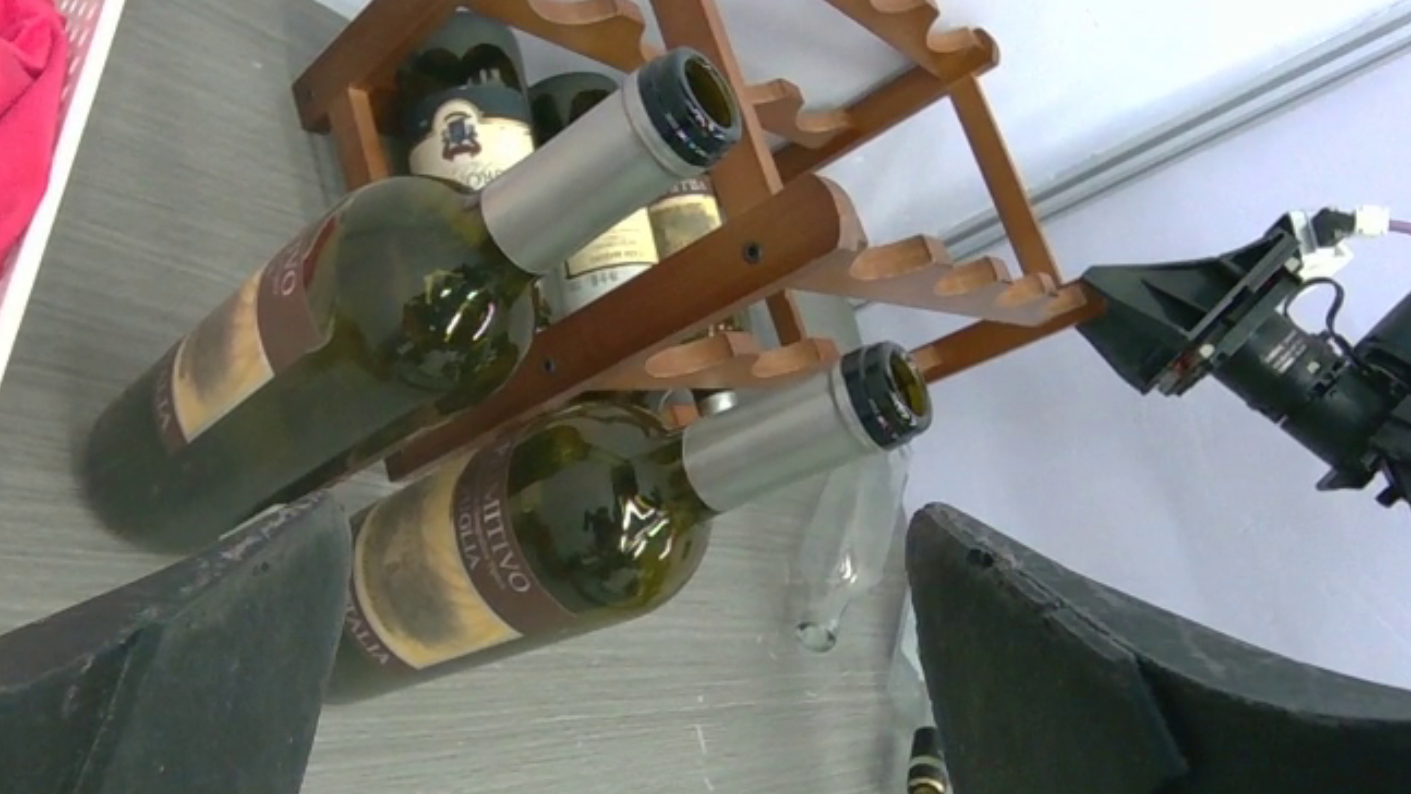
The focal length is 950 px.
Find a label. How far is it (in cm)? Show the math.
Position in the image: (452, 598)
Edge pixels: (413, 485), (469, 653)
Apparent size = √((469 - 413)² + (653 - 485)²) = 177 px
Physical size ≈ 6.1 cm
Distance from the camera = focal length × physical size / apparent size = 950 × 6.1 / 177 = 32.7 cm
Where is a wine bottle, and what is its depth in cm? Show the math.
Position in the image: (465, 123)
Edge pixels: (401, 109), (524, 93)
Apparent size = √((524 - 401)² + (109 - 93)²) = 124 px
Physical size ≈ 6.8 cm
Distance from the camera = focal length × physical size / apparent size = 950 × 6.8 / 124 = 52.1 cm
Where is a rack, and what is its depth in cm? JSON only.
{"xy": [792, 243], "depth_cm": 33.6}
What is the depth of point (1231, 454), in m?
0.789
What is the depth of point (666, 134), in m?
0.221
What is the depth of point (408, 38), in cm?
47.0
